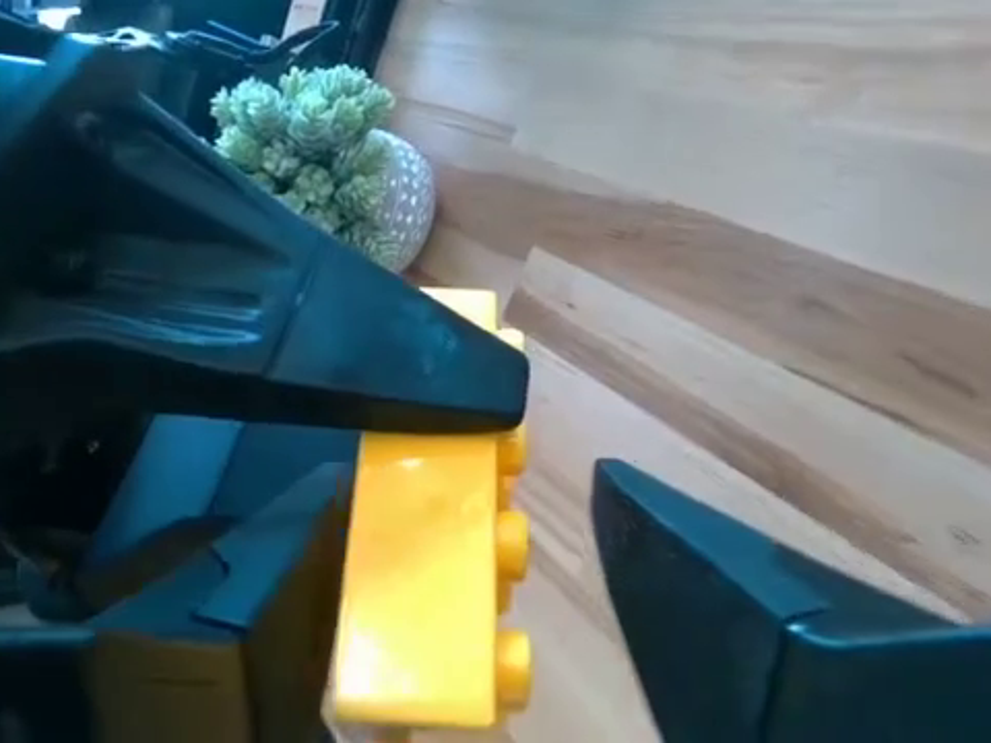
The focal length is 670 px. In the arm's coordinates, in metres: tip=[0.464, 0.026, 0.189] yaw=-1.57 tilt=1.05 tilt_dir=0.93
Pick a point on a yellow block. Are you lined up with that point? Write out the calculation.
Yellow block: pixel (424, 589)
Going straight down, the gripper lands at: (917, 498)
Offset right in the picture ≈ 0.014 m (measured in the arm's xy plane; from this camera angle, the point appears left of the landing spot)
Offset up in the picture ≈ -0.013 m
Picture right, in the arm's axes = (cos(yaw), sin(yaw)) = (cos(-1.57), sin(-1.57)) = (0.001, -1.000)
Picture up, in the arm's axes = (-sin(yaw), cos(yaw)) = (1.000, 0.001)
Move = offset right × picture right + offset up × picture up = 0.014 × (0.001, -1.000) + (-0.013) × (1.000, 0.001) = (-0.013, -0.014) m
Goal = tip + move = (0.464, 0.026) + (-0.013, -0.014) = (0.451, 0.012) m
Length of the move = √((-0.013)² + (-0.014)²) = 0.019 m
Lined up (within 0.02 m)? 0.019 < 0.02, so yes
